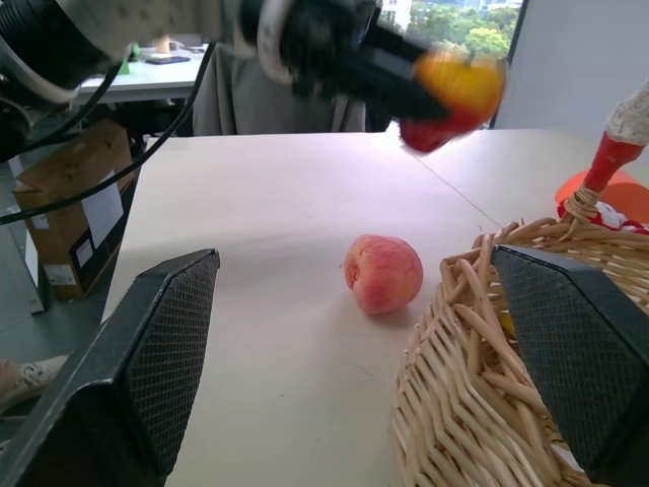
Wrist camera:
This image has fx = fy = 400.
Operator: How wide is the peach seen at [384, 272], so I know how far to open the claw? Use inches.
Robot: 2.3 in
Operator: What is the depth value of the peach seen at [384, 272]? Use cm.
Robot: 28.2 cm
